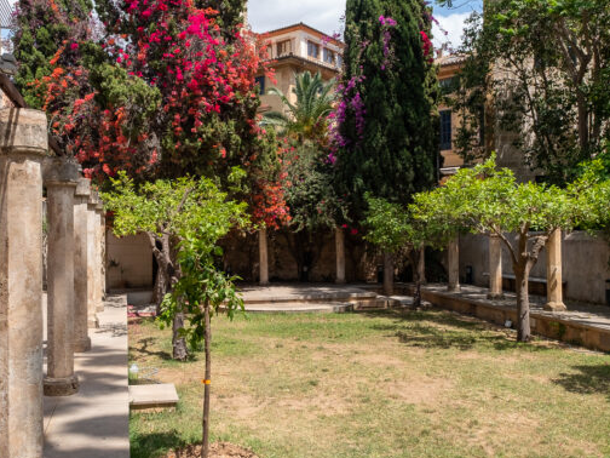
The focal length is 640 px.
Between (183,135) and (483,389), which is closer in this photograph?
(483,389)

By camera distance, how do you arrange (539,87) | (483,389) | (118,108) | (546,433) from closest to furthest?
1. (546,433)
2. (483,389)
3. (118,108)
4. (539,87)

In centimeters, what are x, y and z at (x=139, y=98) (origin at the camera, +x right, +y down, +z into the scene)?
(-372, -292, 1413)

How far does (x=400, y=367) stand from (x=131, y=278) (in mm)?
15903

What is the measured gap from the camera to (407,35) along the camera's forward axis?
19.7 m

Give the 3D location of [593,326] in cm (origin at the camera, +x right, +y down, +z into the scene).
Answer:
(559, 188, 1279)

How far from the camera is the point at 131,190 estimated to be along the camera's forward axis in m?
12.3

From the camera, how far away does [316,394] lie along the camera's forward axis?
879 cm

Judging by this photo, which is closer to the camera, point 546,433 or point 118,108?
point 546,433

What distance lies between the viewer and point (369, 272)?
83.3 feet

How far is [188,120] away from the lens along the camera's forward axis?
14.8 metres

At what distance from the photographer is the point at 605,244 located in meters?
16.8

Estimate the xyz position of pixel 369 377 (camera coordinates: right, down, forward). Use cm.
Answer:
(96, 224, 988)

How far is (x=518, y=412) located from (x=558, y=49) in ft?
40.1

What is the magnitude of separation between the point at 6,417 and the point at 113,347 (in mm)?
6102

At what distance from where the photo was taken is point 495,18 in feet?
55.6

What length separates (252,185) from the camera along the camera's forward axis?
55.1 ft

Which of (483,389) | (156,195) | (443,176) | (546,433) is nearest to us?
(546,433)

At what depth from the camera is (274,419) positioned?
7.58 m

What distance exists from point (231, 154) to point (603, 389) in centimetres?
972

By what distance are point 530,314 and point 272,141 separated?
24.6 feet

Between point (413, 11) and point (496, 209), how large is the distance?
10093 mm

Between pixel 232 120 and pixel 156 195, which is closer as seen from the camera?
pixel 156 195
